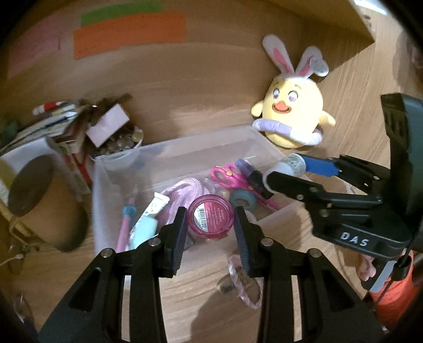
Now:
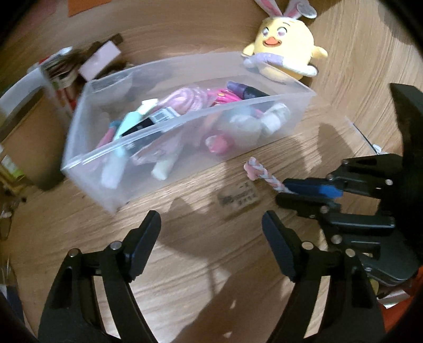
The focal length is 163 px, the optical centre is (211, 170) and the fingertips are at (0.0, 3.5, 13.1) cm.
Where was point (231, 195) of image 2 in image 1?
[230, 285]
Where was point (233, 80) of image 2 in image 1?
[240, 153]
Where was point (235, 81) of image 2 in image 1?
[242, 156]
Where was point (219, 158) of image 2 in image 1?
[221, 251]
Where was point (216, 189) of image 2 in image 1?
[218, 277]
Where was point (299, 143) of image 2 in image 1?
[300, 220]
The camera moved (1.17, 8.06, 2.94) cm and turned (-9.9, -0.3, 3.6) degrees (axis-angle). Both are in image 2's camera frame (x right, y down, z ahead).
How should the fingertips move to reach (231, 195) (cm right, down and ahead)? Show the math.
In image 1: (230, 285)
Lens distortion: too large to triangulate
Depth by eye ≈ 15.2 cm
Right of the camera = (x − centre x) × depth / focal length = (231 − 211) × 15.2 / 163 = 1.9 cm
Down from the camera = (y − centre y) × depth / focal length = (195 − 170) × 15.2 / 163 = 2.3 cm
Offset = (right, down, depth) − fingertips = (1.9, 2.3, 15.2) − (0.0, 3.5, 13.1) = (1.9, -1.2, 2.1) cm
Would closing now pinch that exact spot? no
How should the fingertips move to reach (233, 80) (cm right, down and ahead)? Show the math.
In image 1: (240, 153)
Lens distortion: too large to triangulate
Depth by eye ≈ 26.8 cm
Right of the camera ≈ 4.2 cm
Down from the camera ≈ -17.0 cm
Offset = (right, down, depth) − fingertips = (4.2, -17.0, 26.8) − (0.0, 3.5, 13.1) = (4.2, -20.5, 13.7) cm
Would closing now pinch that exact spot? no
